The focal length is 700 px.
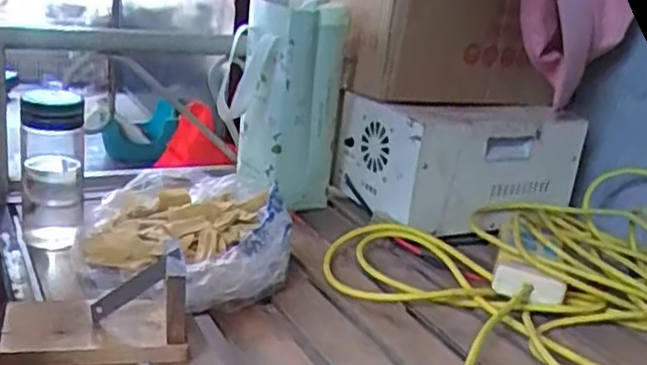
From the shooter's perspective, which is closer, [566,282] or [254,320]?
[254,320]

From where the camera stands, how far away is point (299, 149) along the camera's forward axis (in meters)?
1.013

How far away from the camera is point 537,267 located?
0.799 metres

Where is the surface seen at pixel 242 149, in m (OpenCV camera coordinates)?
(-0.118, -0.049, 1.017)

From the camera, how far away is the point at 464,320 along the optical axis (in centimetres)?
77.1

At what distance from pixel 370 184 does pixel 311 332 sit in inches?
13.96

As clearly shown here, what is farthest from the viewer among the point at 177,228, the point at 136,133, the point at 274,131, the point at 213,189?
the point at 136,133

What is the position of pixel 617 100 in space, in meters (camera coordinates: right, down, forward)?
(0.442, -0.123, 1.051)

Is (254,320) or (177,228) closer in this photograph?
(254,320)

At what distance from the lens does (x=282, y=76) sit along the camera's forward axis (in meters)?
0.969

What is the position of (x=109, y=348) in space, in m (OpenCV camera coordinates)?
(-0.188, 0.145, 0.611)

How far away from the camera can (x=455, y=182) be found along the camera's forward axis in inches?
37.81

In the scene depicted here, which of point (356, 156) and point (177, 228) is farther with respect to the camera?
point (356, 156)

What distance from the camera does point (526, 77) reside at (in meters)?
1.095

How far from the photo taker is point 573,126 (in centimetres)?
105.1

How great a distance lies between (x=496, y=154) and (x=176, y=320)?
1.765ft

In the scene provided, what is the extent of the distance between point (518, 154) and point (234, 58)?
0.470 metres

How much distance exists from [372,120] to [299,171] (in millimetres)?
131

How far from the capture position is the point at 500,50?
1.050 m

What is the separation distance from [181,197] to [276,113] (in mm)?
195

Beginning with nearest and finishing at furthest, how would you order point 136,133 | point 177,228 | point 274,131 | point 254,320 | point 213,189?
point 254,320
point 177,228
point 213,189
point 274,131
point 136,133

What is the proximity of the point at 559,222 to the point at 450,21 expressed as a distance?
1.080 feet

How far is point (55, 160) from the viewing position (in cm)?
78.9
